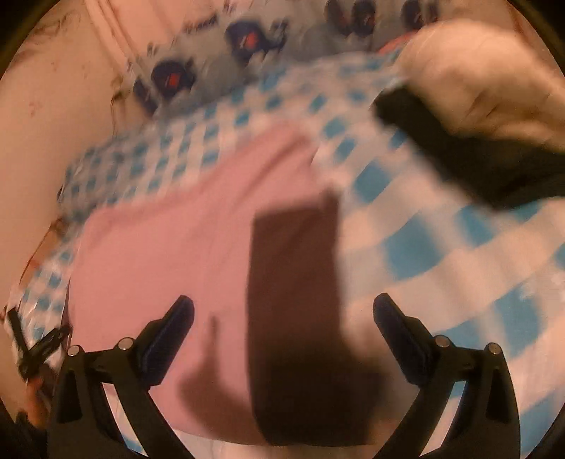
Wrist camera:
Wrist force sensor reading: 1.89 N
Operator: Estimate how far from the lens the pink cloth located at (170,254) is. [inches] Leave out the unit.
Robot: 12.1
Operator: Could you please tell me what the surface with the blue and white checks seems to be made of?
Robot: It seems to be made of fabric.
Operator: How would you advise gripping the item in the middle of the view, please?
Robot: Pinch a raised fold or edge gently and lift slowly, since it looks soft and floppy.
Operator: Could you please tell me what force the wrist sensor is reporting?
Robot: 1.89 N
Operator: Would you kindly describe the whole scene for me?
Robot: A pink cloth lies partly folded on blue and white checked fabric, with the dark gripper fingers in the foreground. Behind it is a pale fabric with dark whale-like shapes, and a dark item and a puffy cream-colored item sit at the upper right. The image is somewhat blurry, especially towards the right side.
